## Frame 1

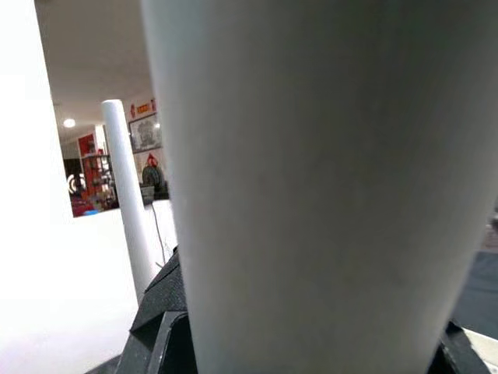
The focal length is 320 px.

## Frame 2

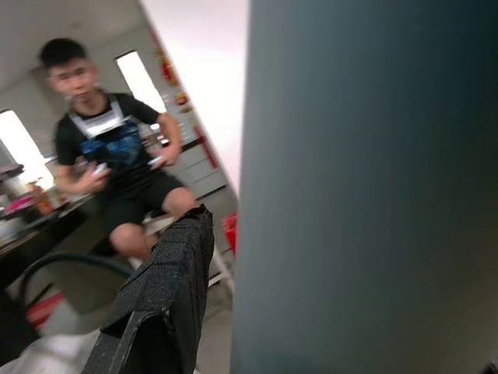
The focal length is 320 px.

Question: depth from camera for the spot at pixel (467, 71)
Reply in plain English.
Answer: From the look of it, the spot at pixel (467, 71) is 4.3cm from the camera.

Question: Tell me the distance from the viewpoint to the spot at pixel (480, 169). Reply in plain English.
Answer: Along the camera's viewing axis, the spot at pixel (480, 169) is 4.7cm out.

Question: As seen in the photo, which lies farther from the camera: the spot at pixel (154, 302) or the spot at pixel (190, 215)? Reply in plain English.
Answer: Given the spot at pixel (154, 302) and the spot at pixel (190, 215), the farther one from the lens is the spot at pixel (190, 215).

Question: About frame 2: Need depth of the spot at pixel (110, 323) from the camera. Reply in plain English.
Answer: The camera is separated from the spot at pixel (110, 323) by 6.1cm.

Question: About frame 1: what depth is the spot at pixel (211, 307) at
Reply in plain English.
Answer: The distance from the camera to the spot at pixel (211, 307) is 5.5cm.

